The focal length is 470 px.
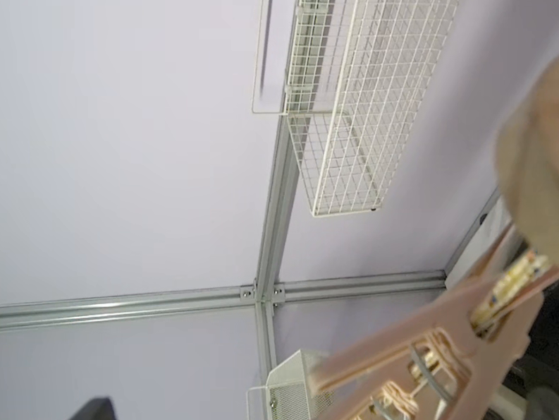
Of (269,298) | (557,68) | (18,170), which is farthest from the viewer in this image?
(269,298)

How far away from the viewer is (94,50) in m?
0.508

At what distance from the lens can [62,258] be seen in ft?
2.695

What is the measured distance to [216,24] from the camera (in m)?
0.499

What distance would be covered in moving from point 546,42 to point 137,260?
0.713m

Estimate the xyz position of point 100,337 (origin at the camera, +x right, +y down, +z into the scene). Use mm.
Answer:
(-326, 212, 937)

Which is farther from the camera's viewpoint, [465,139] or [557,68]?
[465,139]

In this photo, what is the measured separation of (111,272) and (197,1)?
0.543 metres

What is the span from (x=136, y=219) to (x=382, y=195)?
0.411 m

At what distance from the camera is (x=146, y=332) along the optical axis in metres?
0.950

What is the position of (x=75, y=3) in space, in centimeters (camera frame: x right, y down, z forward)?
(-20.0, -19.1, 46.2)

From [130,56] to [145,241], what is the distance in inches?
14.23

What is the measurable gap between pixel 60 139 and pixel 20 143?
4.7 centimetres

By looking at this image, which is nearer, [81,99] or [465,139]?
[81,99]

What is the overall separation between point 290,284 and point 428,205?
0.328 metres

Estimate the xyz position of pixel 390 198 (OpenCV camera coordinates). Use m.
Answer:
(0.196, -0.023, 0.814)

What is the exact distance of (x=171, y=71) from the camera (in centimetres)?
54.1

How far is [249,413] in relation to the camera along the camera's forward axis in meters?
0.881

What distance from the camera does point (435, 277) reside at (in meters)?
1.062

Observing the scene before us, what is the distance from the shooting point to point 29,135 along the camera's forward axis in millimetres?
594

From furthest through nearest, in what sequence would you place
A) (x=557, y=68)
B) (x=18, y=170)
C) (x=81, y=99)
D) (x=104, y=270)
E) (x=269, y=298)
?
(x=269, y=298), (x=104, y=270), (x=18, y=170), (x=81, y=99), (x=557, y=68)

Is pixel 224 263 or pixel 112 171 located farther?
pixel 224 263

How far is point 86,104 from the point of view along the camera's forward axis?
565 millimetres
